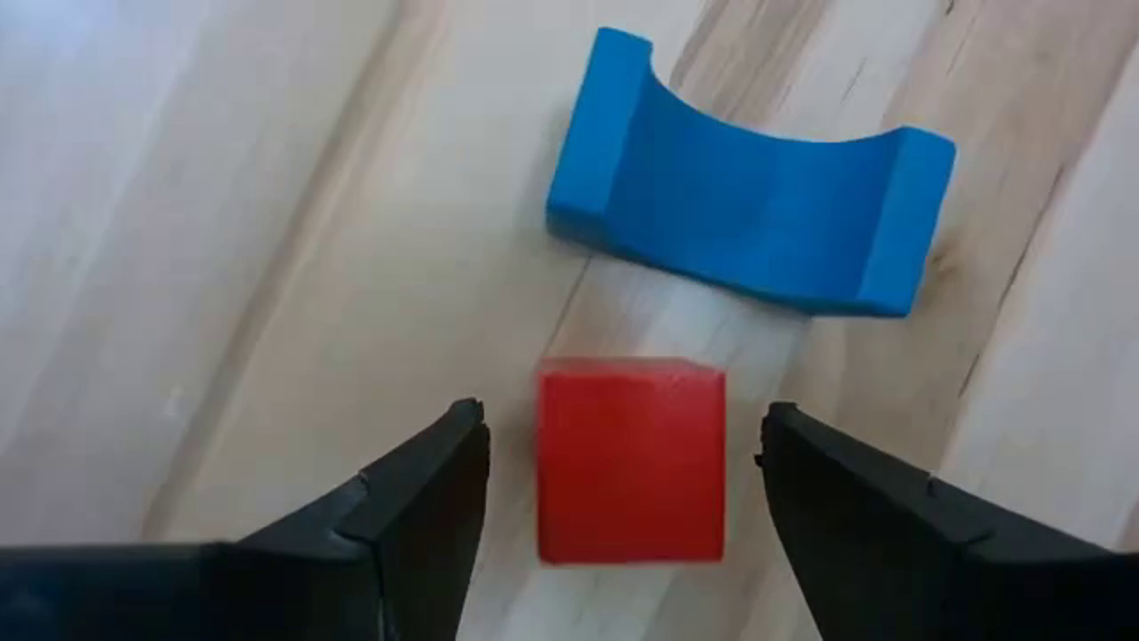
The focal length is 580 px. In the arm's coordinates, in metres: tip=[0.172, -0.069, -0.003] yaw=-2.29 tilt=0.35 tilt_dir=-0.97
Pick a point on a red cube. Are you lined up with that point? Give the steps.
Red cube: at (630, 460)
Going straight down, the gripper lands at: (627, 427)
Offset right in the picture ~ -0.004 m
Offset up in the picture ~ 0.000 m
Picture right, in the arm's axes = (cos(yaw), sin(yaw)) = (cos(-2.29), sin(-2.29)) = (-0.659, -0.752)
Picture up, in the arm's axes = (-sin(yaw), cos(yaw)) = (0.752, -0.659)
Move = offset right * picture right + offset up * picture up = -0.004 * (-0.659, -0.752) + 0.000 * (0.752, -0.659) = (0.003, 0.003) m
Goal = tip + move = (0.172, -0.069) + (0.003, 0.003) = (0.175, -0.066) m
Length of the move = sqrt(0.003**2 + 0.003**2) = 0.004 m
Lined up (within 0.02 m)? 0.004 < 0.02, so yes
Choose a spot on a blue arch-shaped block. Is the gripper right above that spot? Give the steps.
Blue arch-shaped block: at (748, 178)
Going straight down, the gripper lands at: (627, 427)
Offset right in the picture ~ 0.020 m
Offset up in the picture ~ 0.045 m
Picture right, in the arm's axes = (cos(yaw), sin(yaw)) = (cos(-2.29), sin(-2.29)) = (-0.659, -0.752)
Picture up, in the arm's axes = (-sin(yaw), cos(yaw)) = (0.752, -0.659)
Move = offset right * picture right + offset up * picture up = 0.020 * (-0.659, -0.752) + 0.045 * (0.752, -0.659) = (0.021, -0.045) m
Goal = tip + move = (0.172, -0.069) + (0.021, -0.045) = (0.193, -0.114) m
Length of the move = sqrt(0.021**2 + (-0.045)**2) = 0.050 m
Lined up (within 0.02 m)? 0.050 >= 0.02, so no
